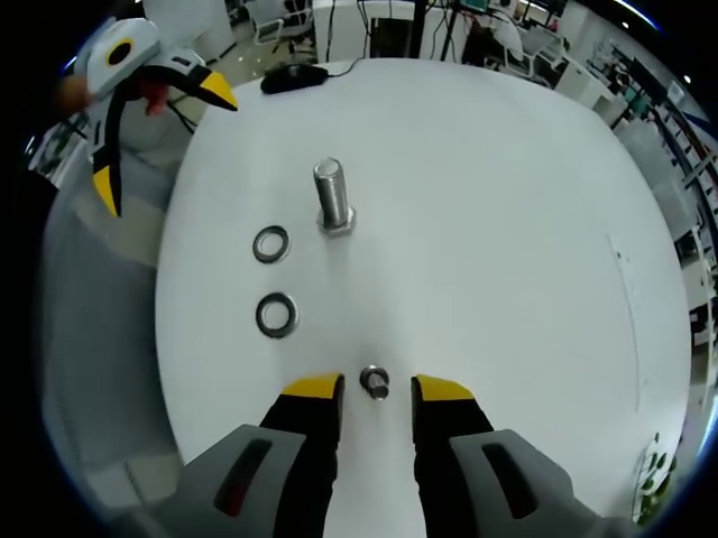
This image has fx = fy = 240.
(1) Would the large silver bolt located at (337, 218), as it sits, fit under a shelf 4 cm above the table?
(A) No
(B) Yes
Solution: (A) No
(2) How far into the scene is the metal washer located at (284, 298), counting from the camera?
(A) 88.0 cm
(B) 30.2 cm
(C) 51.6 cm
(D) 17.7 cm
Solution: (D) 17.7 cm
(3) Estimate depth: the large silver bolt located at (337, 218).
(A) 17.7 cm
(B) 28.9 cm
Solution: (A) 17.7 cm
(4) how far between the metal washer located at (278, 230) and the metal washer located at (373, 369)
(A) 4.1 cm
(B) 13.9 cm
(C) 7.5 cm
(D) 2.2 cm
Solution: (B) 13.9 cm
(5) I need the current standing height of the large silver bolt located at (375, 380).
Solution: 1.8 cm
